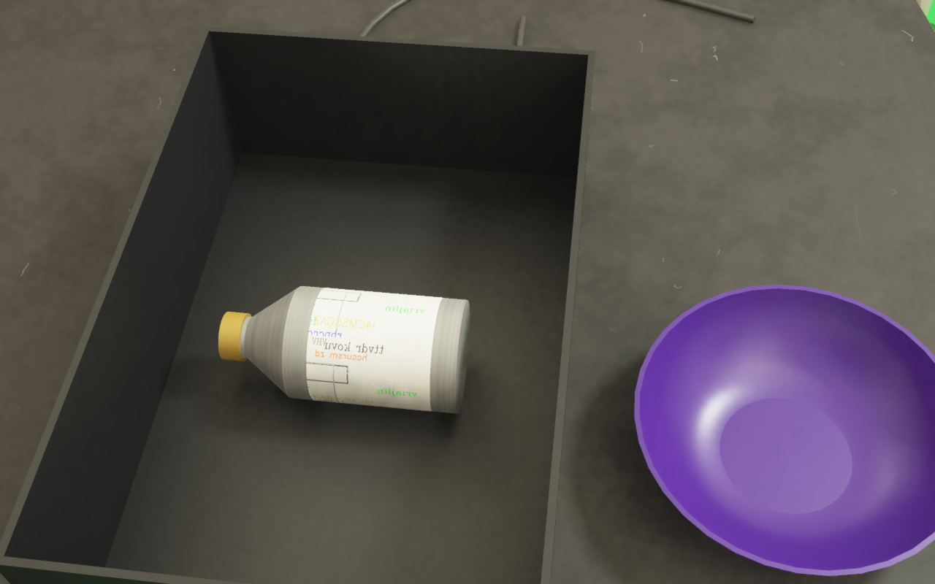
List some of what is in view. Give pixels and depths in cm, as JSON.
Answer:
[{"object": "bottle", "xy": [357, 347], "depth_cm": 65.3}]

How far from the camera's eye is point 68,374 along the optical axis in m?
0.585

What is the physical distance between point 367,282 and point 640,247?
0.190 metres

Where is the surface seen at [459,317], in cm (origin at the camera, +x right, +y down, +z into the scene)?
(-0.5, 1.5, 65.7)

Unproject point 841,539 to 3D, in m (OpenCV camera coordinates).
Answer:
(0.212, 0.140, 0.633)

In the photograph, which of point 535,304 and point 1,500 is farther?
point 535,304

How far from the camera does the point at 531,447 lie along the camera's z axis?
68.3 centimetres

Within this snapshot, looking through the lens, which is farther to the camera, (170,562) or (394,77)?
(394,77)

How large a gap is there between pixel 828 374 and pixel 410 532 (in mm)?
278

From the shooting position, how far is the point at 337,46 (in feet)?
2.426

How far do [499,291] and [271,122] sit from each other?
0.210 metres

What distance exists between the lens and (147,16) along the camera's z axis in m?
0.938

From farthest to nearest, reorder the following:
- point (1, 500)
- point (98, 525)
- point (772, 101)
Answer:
point (772, 101) → point (1, 500) → point (98, 525)

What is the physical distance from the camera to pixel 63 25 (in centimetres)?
93.4

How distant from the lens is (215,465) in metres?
0.682

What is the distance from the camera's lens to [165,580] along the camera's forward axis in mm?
516

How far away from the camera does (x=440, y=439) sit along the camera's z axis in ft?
2.258

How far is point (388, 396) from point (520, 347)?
106 millimetres
